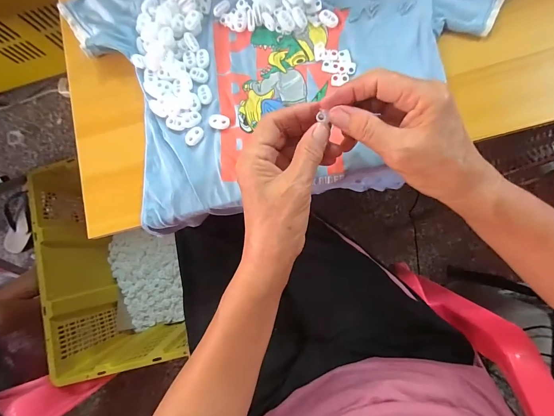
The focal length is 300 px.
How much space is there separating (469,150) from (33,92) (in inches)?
55.25

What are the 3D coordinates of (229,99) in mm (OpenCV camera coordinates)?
(-53, -123, 332)

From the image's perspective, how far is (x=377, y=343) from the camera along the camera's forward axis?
414 mm

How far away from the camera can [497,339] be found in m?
0.337

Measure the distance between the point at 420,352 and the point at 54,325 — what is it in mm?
723

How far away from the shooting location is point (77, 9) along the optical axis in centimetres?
36.7

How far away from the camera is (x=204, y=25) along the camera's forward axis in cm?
34.5

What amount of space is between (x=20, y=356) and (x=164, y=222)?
0.943 m

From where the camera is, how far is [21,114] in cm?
99.5

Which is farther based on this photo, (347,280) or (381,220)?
(381,220)

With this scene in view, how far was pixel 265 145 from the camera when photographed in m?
0.238

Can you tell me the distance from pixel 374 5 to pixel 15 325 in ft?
3.836

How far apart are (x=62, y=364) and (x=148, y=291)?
23.5 cm

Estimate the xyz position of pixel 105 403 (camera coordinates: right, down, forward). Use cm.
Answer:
(-49.3, 56.3, 86.7)

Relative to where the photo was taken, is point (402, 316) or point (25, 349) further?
point (25, 349)

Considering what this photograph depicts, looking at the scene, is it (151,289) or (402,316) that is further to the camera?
(151,289)

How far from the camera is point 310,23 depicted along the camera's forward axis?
0.331 metres

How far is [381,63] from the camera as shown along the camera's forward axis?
313mm

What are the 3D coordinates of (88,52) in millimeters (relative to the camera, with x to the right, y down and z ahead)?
(-213, -177, 333)

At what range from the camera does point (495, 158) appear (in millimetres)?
468

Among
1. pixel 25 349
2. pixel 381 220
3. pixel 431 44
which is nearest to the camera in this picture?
pixel 431 44

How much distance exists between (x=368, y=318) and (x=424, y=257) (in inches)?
17.38

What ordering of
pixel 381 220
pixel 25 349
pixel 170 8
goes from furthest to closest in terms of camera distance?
pixel 25 349
pixel 381 220
pixel 170 8
